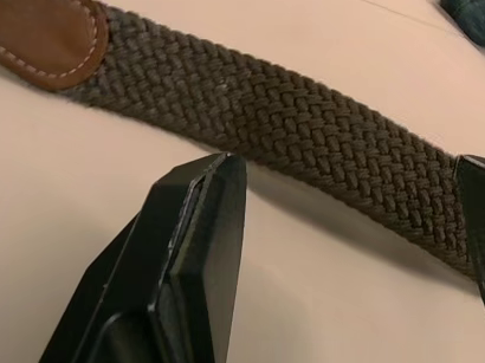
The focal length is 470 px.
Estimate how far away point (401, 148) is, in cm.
14.3
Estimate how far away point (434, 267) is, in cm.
15.0
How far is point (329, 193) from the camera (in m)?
0.140
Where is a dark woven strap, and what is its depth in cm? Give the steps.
Position in the image: (161, 76)
Edges: (273, 169), (313, 80)
Size in the image = √((313 − 273)² + (169 − 80)²) = 98 px
Actual size ≈ 2.9 cm
Depth = focal length × actual size ÷ size in the image = 470 × 2.9 ÷ 98 = 13.9 cm
